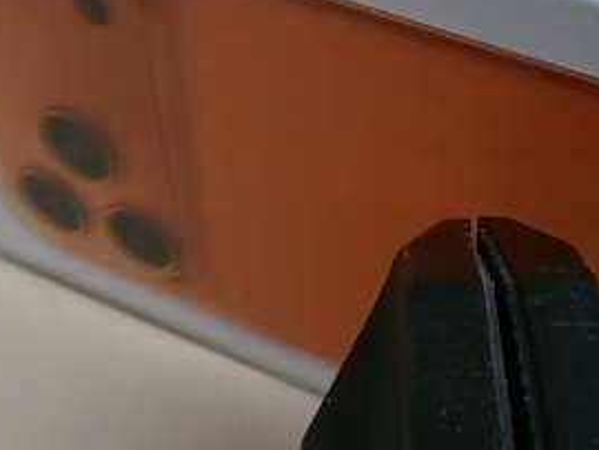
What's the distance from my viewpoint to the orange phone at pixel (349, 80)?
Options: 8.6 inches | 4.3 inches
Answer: 4.3 inches
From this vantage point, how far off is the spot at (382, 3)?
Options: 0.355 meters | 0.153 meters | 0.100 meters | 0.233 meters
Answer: 0.100 meters
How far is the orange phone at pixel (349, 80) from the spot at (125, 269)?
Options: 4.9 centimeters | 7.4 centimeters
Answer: 7.4 centimeters
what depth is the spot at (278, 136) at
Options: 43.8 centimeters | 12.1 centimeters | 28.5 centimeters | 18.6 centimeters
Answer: 12.1 centimeters
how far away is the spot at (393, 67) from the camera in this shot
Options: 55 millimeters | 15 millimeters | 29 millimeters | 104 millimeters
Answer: 104 millimeters
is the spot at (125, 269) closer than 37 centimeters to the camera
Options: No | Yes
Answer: Yes
